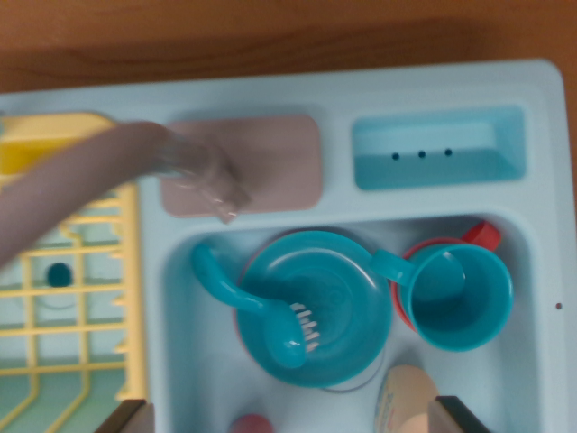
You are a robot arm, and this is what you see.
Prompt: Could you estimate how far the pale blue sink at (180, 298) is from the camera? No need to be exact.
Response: Roughly 33 cm from the viewpoint.

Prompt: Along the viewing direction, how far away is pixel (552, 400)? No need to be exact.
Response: About 30 cm from the camera.

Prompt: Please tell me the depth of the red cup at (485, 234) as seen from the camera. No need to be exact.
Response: Approximately 32 cm.

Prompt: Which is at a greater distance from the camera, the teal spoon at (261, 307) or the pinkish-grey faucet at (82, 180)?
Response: The teal spoon, I'd say.

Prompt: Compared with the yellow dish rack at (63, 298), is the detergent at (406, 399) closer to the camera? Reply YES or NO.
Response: YES.

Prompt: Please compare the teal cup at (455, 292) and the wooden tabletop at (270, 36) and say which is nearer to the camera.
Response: The teal cup is nearer.

